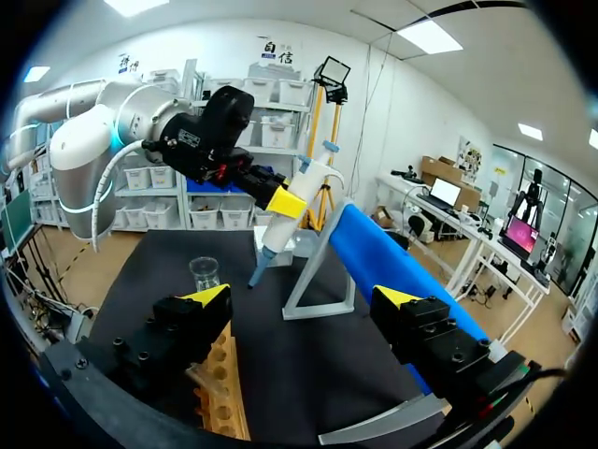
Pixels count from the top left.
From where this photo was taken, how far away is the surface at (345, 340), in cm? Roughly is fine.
34 cm
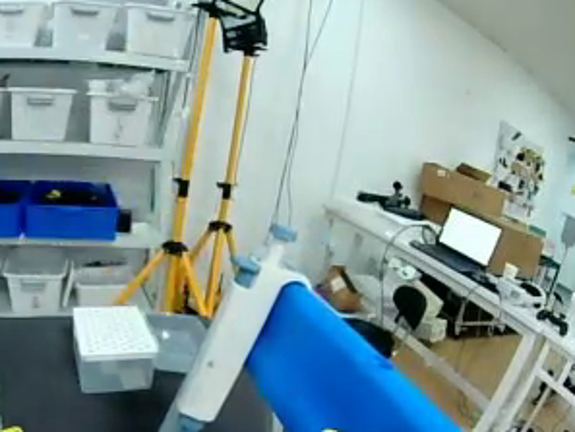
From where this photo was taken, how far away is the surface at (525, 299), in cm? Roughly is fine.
145 cm
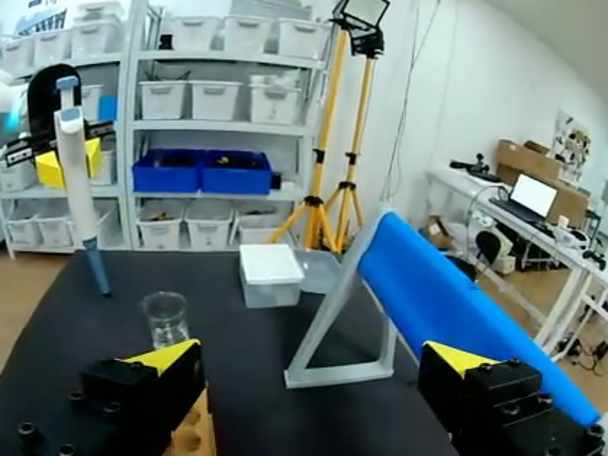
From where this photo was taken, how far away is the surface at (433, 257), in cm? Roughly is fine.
22 cm
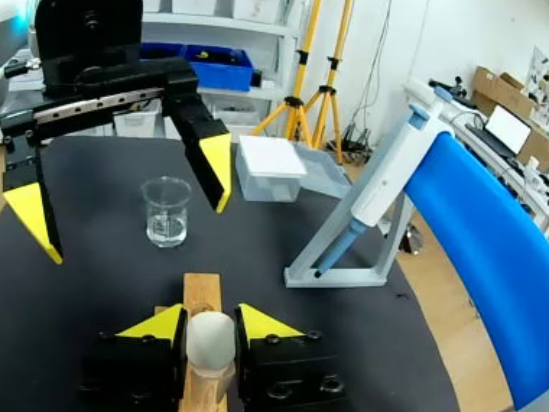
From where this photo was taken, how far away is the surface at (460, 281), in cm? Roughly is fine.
168 cm
